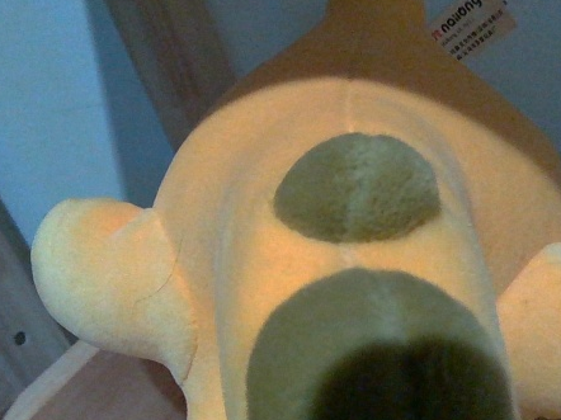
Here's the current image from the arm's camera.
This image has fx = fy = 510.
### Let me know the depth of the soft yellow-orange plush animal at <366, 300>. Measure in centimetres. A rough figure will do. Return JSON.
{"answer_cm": 7}

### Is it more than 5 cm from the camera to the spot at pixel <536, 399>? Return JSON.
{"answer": true}

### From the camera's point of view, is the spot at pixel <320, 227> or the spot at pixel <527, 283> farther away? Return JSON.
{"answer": "spot at pixel <527, 283>"}

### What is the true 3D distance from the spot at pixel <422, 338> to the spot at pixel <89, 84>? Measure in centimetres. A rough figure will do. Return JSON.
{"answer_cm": 39}

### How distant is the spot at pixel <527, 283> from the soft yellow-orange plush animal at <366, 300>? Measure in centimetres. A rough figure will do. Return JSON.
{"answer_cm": 6}

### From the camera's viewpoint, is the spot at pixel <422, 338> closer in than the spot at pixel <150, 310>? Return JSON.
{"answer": true}

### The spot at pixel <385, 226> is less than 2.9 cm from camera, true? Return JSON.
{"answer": false}

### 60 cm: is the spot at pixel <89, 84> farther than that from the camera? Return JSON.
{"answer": false}

